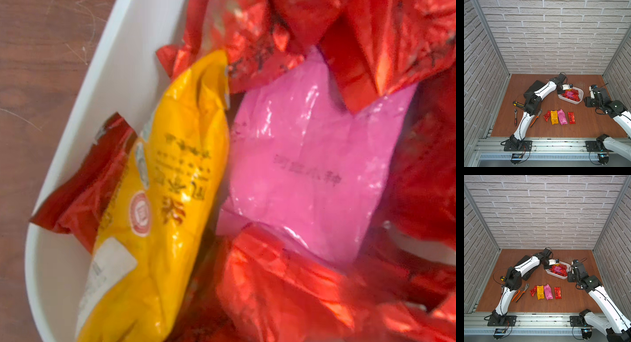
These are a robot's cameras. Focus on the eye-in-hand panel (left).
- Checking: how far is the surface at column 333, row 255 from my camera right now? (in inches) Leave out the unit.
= 4.2
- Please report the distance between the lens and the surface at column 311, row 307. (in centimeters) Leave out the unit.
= 8.7
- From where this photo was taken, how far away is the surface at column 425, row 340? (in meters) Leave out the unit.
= 0.077
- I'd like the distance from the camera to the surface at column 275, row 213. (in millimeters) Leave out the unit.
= 111
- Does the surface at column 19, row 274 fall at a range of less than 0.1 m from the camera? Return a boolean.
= false
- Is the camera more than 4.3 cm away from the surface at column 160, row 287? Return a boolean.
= true
